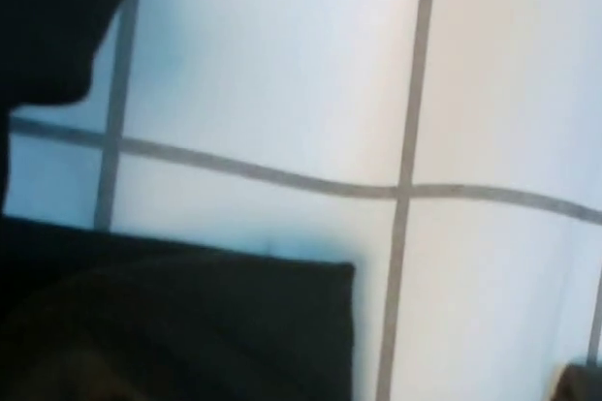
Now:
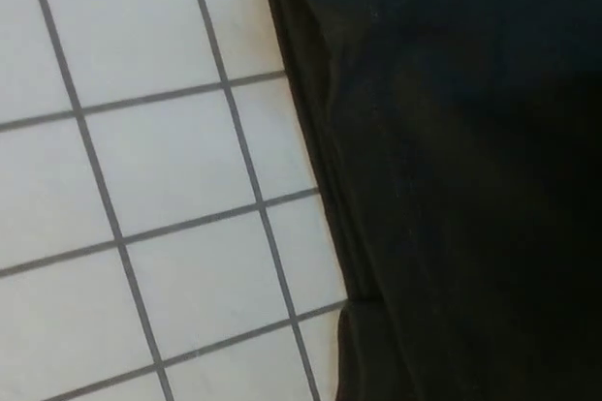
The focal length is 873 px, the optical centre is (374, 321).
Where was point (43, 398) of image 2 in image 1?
out of view
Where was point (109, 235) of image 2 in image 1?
out of view
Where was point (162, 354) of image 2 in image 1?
out of view
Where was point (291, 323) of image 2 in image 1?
out of view
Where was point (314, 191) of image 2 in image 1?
out of view
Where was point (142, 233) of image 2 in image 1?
out of view
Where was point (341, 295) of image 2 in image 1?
out of view
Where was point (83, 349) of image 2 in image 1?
out of view
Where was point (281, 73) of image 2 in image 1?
out of view
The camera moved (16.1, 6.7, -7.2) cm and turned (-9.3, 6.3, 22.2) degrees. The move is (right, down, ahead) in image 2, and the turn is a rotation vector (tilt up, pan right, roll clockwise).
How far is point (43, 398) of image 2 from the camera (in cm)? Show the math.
Same point in image 1: out of view, so can't triangulate
Depth by eye ≈ 25.2 cm
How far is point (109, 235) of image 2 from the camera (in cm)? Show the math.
Same point in image 1: out of view, so can't triangulate
Depth by eye ≈ 26.1 cm
